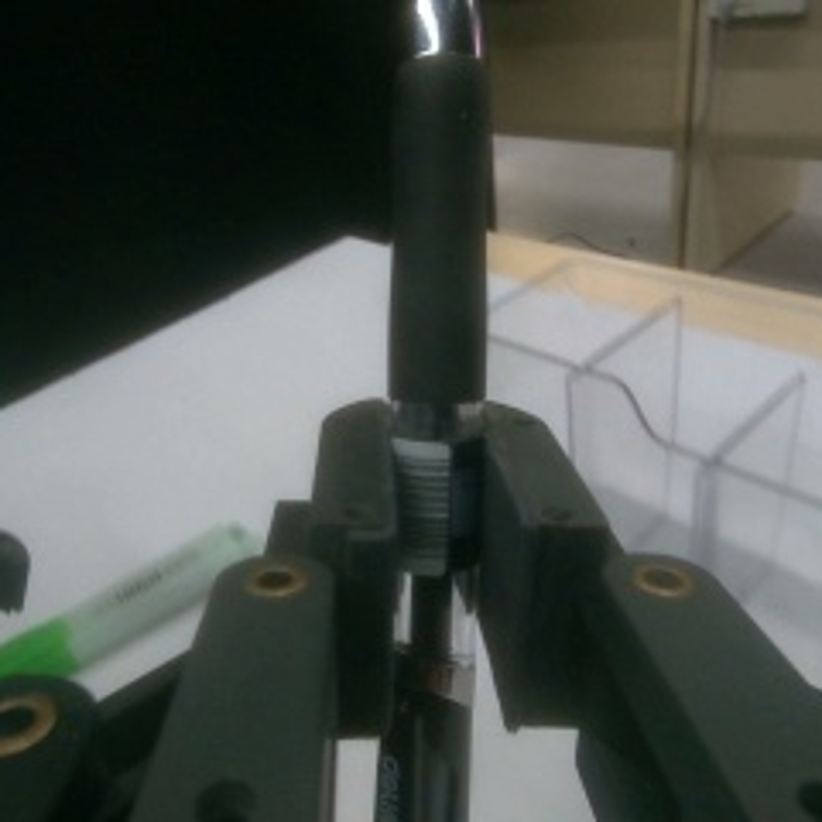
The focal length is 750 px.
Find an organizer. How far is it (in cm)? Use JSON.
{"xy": [758, 419], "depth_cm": 20.8}
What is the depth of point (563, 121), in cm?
177.1
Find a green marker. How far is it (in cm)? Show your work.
Position in the image: (152, 594)
Edges: (100, 594), (126, 642)
Apparent size = √((126 - 100)² + (642 - 594)²) = 55 px
True size ≈ 2.2 cm
Distance from the camera = focal length × true size / apparent size = 750 × 2.2 / 55 = 30.0 cm
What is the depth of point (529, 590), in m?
0.073
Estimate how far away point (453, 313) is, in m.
0.088
